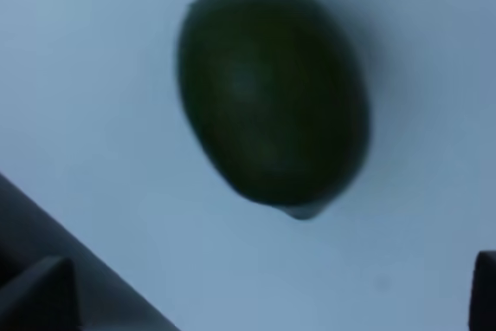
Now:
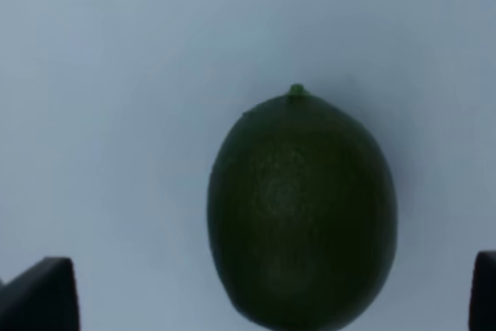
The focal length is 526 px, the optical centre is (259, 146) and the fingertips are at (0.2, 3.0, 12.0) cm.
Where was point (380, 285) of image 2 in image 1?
[367, 141]
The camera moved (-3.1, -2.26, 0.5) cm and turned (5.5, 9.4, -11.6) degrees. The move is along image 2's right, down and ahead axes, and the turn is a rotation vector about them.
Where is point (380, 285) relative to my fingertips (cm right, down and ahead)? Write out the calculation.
Match in image 1: (367, 141)
Lens distortion: small
Corrected for the turn = (367, 141) rotated by (-5.5, -9.4, 11.6) degrees = (274, 204)
Shift in x = 274 − 380 = -106 px
Pixels from centre = 274 − 259 = 15 px
Depth = (focal length × move right − pixels from centre × move ahead) / shift = (526 × (-3.1) − 15 × 0.5) / (-106) = (-1630.6 − 7.5) / (-106) = -1638.1 / (-106) = 15.5 cm
Right of the camera = (x − centre x) × depth / focal length = (380 − 259) × 15.5 / 526 = 3.6 cm
Down from the camera = (y − centre y) × depth / focal length = (285 − 146) × 15.5 / 526 = 4.1 cm
From the fingertips = (right, down, depth) − fingertips = (3.6, 4.1, 15.5) − (0.2, 3.0, 12.0) = (3.4, 1.1, 3.5) cm
Between the fingers? no
